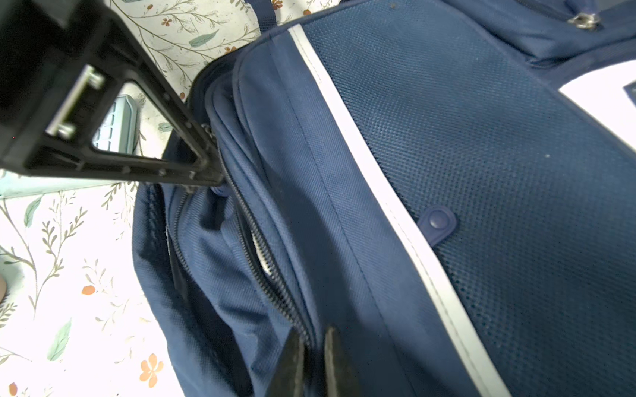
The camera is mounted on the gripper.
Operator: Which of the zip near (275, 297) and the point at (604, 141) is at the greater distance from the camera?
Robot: point at (604, 141)
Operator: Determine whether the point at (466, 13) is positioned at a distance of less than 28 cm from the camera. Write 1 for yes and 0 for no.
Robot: 1
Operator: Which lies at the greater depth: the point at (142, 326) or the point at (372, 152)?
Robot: point at (142, 326)
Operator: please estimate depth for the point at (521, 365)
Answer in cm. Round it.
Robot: 9
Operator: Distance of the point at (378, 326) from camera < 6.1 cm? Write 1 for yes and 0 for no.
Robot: 0
